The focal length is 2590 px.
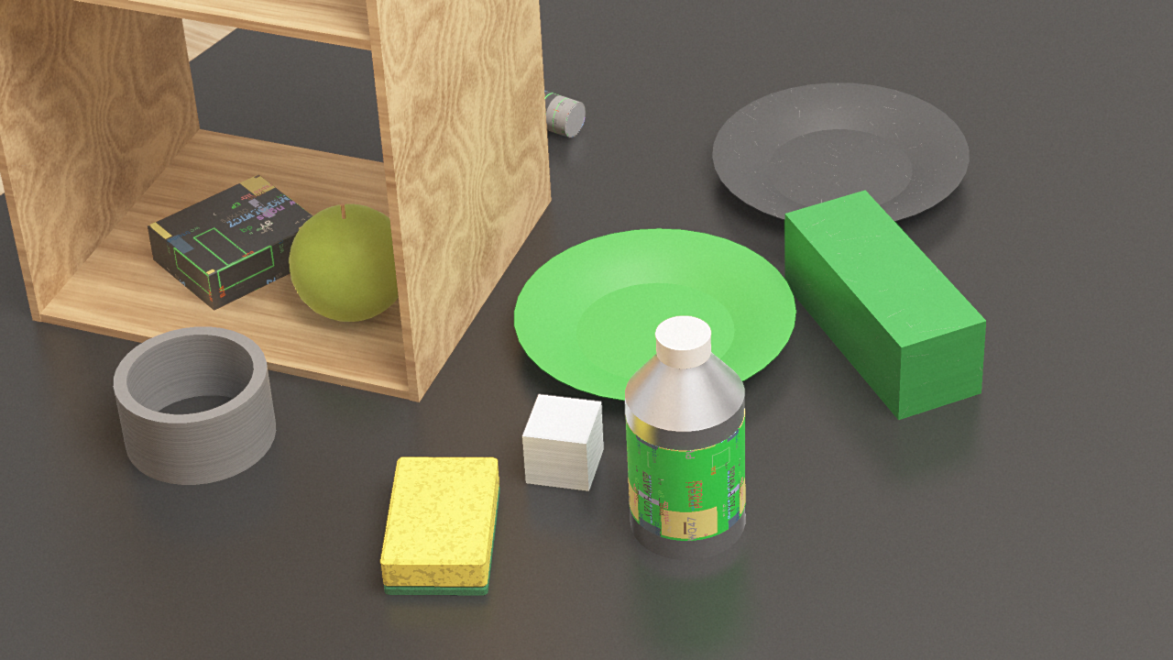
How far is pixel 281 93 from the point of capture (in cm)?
187.5

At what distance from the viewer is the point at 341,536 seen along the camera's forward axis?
1.498 metres

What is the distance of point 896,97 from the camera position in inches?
71.10

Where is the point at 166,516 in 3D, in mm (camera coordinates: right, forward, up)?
(-247, 1518, -109)

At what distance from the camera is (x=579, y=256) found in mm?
1675

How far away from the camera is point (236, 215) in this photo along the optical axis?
169.5cm

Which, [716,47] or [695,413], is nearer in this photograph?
[695,413]

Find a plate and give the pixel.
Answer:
(840, 149)

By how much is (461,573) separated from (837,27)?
64.6 centimetres

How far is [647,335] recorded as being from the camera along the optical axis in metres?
1.627

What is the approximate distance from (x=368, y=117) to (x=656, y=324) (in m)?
0.325

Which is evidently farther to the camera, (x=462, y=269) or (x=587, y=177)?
(x=587, y=177)

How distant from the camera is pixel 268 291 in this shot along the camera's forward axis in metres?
1.676

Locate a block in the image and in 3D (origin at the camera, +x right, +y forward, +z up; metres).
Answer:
(884,304), at (0.180, 1.557, 0.015)

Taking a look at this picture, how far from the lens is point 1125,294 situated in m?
1.646

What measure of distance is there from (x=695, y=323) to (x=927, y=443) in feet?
0.664

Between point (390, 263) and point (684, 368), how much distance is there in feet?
0.910

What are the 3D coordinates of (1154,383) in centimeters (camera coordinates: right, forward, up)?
(34.6, 157.6, -3.3)
